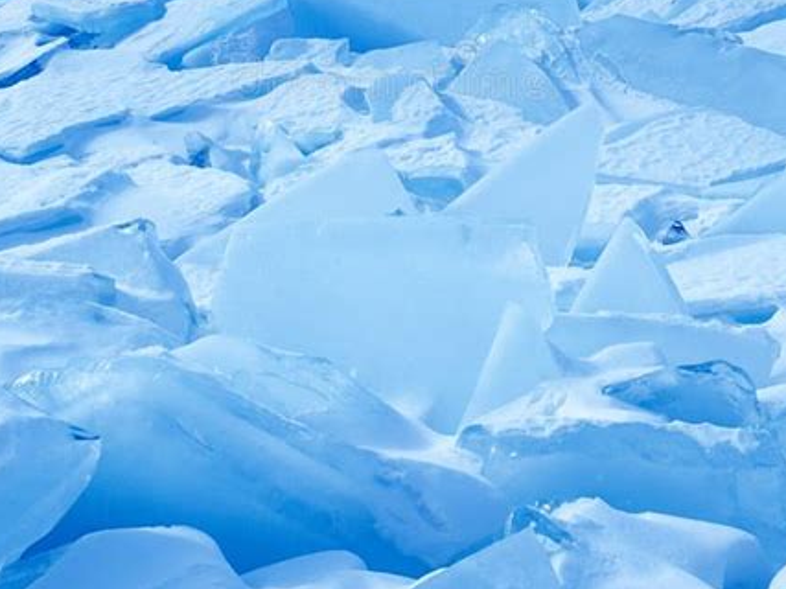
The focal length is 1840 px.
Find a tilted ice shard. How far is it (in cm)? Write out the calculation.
Location: (267, 459)
Edges: (21, 389), (499, 514)
Apparent span = √((499 − 21)² + (514 − 389)²) = 494 px
Actual span ≈ 85.0 cm
Distance = focal length × actual span ÷ apparent span = 1840 × 85.0 ÷ 494 = 316.6 cm
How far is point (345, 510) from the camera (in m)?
3.162
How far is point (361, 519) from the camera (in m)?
3.164
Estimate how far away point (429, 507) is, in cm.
316.7
